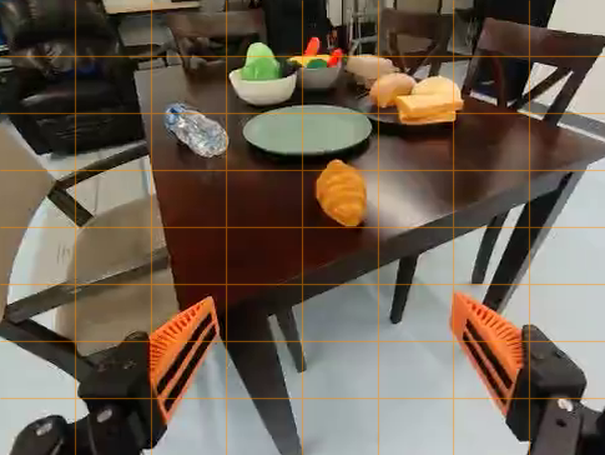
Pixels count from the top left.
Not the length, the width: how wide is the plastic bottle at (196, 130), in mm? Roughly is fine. 63
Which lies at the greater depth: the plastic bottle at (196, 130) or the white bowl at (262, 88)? white bowl
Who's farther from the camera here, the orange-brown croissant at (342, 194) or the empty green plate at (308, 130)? empty green plate
